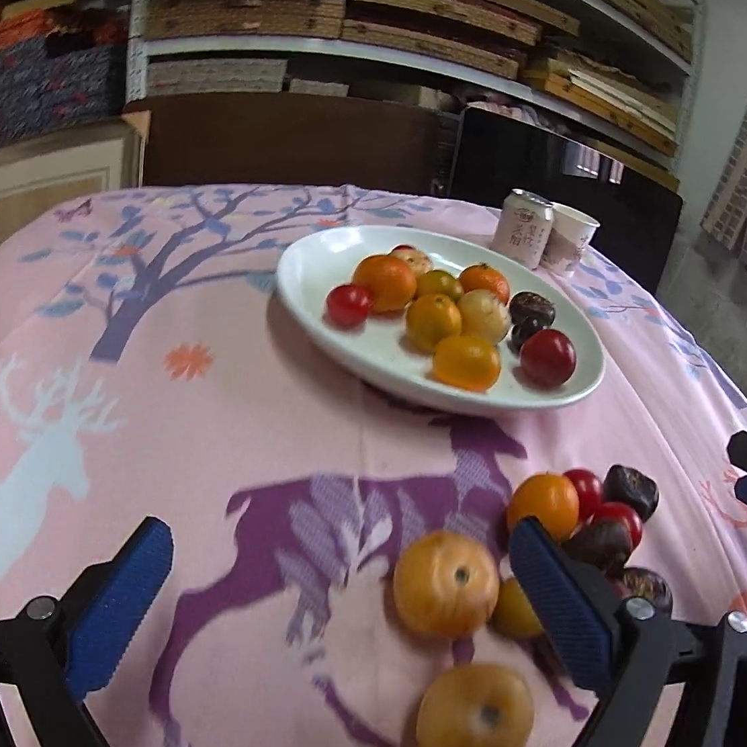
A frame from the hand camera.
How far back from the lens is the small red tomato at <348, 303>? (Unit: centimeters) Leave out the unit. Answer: 26.6
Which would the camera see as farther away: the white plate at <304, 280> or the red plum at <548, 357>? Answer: white plate
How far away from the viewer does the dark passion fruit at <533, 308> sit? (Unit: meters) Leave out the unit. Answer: 0.311
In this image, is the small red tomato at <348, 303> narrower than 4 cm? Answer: yes
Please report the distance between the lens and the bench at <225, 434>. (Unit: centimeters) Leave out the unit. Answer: 21.0
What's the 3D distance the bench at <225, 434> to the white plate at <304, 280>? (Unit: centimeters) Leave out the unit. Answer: 14.1
